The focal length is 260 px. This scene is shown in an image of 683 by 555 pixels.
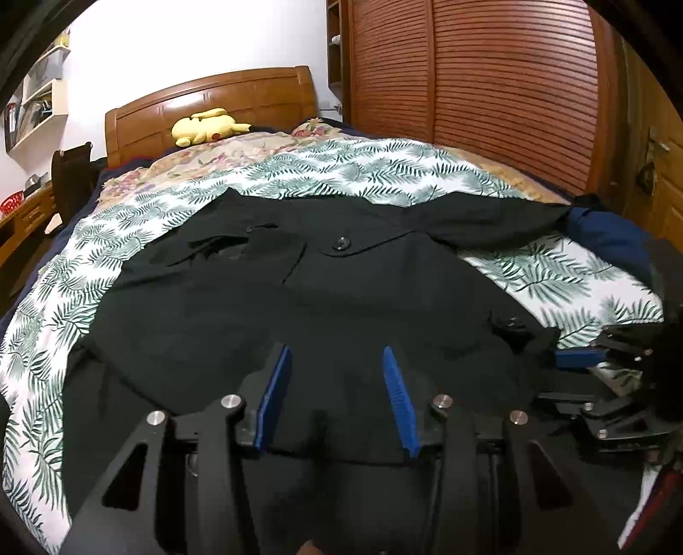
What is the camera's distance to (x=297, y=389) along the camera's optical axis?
0.564 feet

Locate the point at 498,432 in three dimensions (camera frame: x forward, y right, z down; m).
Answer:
(0.063, 0.051, 0.048)

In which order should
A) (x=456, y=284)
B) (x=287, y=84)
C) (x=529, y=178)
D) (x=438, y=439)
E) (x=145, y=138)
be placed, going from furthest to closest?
(x=287, y=84), (x=145, y=138), (x=529, y=178), (x=456, y=284), (x=438, y=439)

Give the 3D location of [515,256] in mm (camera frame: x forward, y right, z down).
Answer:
(311, 249, -39)

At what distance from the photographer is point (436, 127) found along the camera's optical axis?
85.7cm

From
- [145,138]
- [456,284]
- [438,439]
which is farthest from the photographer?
[145,138]

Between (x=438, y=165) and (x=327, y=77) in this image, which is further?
(x=327, y=77)

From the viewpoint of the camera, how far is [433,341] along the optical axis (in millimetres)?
196

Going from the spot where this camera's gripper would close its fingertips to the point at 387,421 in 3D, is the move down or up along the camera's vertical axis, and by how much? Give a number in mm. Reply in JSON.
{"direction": "down", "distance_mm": 51}

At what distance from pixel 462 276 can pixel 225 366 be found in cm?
24.3

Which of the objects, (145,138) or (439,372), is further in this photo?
(145,138)

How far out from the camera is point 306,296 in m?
0.25

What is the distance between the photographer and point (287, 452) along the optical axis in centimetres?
13.0

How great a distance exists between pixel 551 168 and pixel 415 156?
0.42 meters

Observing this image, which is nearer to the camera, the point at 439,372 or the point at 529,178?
the point at 439,372

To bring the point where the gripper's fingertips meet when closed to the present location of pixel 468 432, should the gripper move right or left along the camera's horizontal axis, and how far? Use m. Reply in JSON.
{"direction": "right", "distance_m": 0.037}

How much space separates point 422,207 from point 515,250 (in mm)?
159

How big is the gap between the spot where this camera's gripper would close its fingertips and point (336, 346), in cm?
7.4

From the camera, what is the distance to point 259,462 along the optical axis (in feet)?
0.41

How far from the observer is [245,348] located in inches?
7.90

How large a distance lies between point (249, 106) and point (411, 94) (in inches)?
40.36

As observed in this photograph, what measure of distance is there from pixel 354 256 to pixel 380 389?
173mm

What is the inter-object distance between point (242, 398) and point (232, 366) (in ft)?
0.40

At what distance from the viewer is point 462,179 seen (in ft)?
1.63

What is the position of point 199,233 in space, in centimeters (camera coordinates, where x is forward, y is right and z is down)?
(34.2, -20.6, -7.4)

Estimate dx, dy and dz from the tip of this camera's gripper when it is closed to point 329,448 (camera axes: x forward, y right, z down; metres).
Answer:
(0.002, -0.006, 0.061)

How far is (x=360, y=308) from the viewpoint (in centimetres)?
23.5
